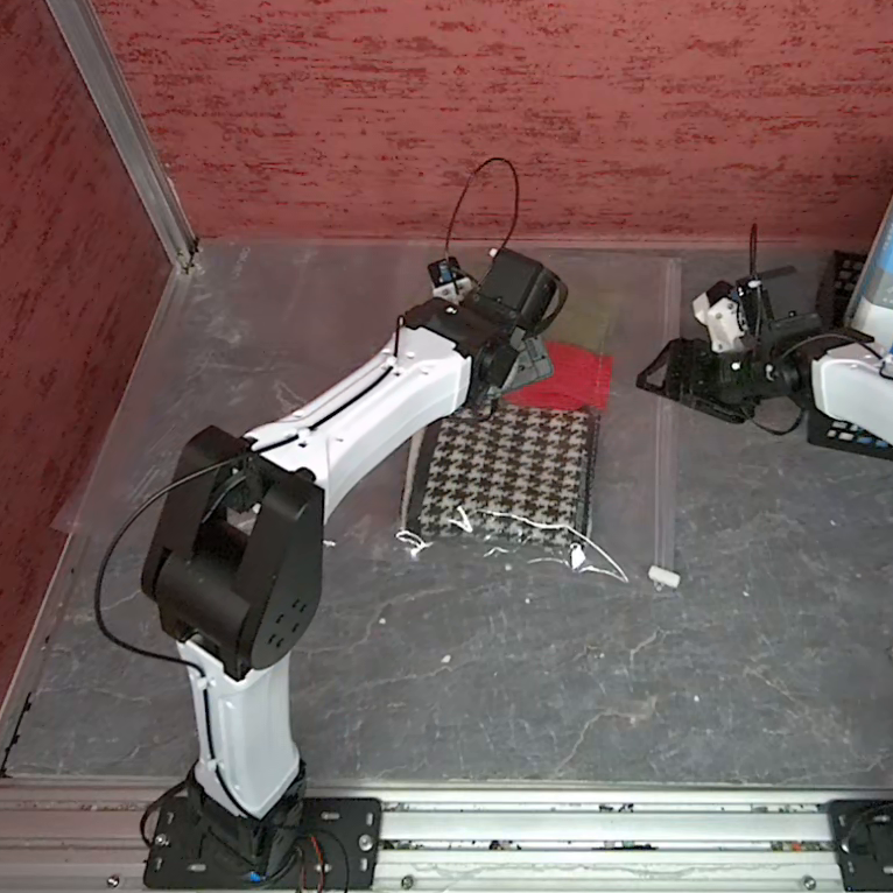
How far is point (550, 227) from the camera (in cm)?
124.6
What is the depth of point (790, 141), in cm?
111.4
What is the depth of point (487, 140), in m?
1.114
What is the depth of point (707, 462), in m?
1.010
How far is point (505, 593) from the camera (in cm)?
90.8
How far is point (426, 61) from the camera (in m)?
1.022
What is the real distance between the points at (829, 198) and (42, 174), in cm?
98.8
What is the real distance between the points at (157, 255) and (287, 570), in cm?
88.6
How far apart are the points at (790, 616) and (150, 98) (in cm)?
98.8
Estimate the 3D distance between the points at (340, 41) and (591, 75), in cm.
30.3
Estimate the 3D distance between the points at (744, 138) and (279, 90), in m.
0.601
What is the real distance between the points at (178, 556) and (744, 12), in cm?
81.5
